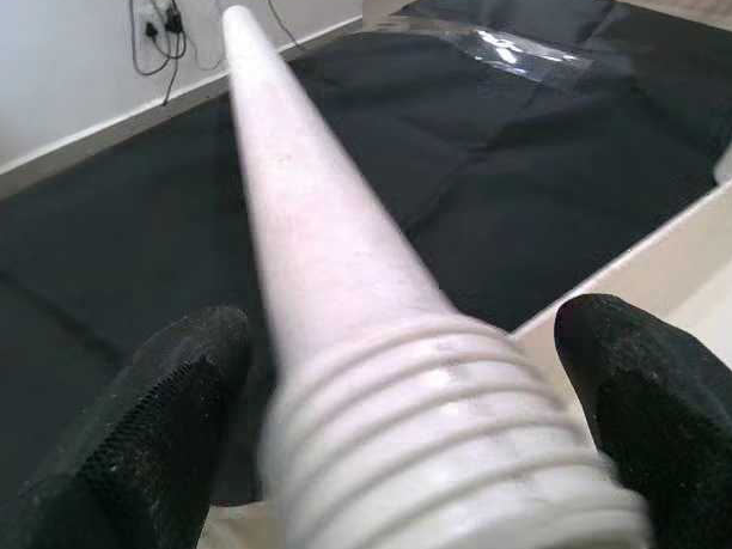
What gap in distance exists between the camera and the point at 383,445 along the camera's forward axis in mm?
65

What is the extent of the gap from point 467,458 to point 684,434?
1.10 inches

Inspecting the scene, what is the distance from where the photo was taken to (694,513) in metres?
0.06

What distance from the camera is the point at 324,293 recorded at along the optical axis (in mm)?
100

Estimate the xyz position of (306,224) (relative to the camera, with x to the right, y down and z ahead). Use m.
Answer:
(-0.015, -0.013, 0.124)

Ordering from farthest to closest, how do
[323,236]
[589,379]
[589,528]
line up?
[323,236] > [589,379] > [589,528]

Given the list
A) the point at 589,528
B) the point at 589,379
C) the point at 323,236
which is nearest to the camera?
the point at 589,528

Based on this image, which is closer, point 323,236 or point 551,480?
point 551,480

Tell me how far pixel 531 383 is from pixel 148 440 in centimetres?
5.8

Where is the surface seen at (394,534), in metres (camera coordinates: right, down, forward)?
(0.003, 0.031, 0.058)

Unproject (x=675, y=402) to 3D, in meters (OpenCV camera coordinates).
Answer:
(0.041, 0.017, 0.064)

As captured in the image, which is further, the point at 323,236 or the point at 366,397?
the point at 323,236

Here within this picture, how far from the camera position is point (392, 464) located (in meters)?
0.06

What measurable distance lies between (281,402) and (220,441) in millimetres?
15

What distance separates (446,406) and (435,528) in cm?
1.6

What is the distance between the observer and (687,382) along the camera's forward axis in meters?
0.07

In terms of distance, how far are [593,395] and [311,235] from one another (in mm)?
71

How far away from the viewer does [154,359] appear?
7.3cm

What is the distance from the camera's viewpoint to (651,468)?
0.225 feet

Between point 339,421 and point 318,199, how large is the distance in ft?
0.25

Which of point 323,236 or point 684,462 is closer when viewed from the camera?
point 684,462

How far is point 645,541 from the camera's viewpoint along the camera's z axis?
2.64 inches

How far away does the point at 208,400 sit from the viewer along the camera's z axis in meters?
0.08
